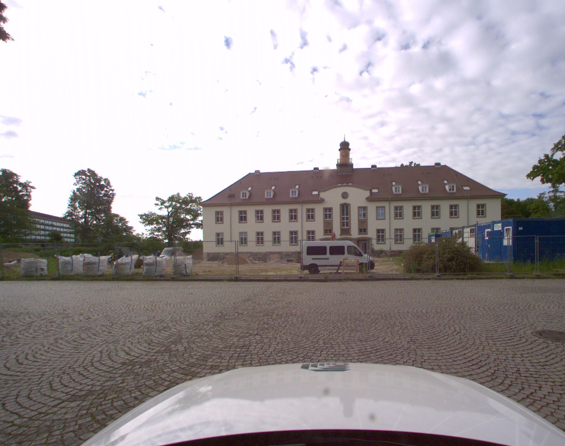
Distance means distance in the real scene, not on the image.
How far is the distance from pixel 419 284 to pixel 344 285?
9.99ft

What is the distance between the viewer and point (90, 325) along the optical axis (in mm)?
6744

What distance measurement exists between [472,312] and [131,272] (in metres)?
18.4

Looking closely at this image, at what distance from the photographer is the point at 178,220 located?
80936mm

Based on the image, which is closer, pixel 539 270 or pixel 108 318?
pixel 108 318

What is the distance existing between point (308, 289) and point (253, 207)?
42.3 metres

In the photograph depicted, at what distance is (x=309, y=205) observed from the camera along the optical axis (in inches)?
1974

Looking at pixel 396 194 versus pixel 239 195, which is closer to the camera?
pixel 396 194

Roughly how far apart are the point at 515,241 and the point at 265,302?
16026mm

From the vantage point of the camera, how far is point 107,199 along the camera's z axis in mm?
82383

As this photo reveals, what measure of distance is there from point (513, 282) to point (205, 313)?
1209 centimetres

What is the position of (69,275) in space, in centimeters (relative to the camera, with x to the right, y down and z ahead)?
(-1252, 316, 1917)

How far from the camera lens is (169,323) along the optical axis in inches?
255

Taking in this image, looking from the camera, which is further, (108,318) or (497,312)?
(108,318)

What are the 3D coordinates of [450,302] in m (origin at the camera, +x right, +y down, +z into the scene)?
(4.54, 2.09, 7.24)

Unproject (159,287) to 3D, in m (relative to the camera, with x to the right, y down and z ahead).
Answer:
(-5.18, 2.77, 13.25)

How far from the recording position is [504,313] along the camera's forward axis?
5.81 meters

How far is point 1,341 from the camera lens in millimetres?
5845

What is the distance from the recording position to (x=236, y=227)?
173 ft

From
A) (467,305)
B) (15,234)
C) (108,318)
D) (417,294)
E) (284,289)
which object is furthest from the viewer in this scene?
(15,234)

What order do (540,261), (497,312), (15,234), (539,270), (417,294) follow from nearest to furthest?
(497,312) < (417,294) < (539,270) < (540,261) < (15,234)

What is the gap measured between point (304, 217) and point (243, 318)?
43.8 m

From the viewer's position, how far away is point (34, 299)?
1102 centimetres
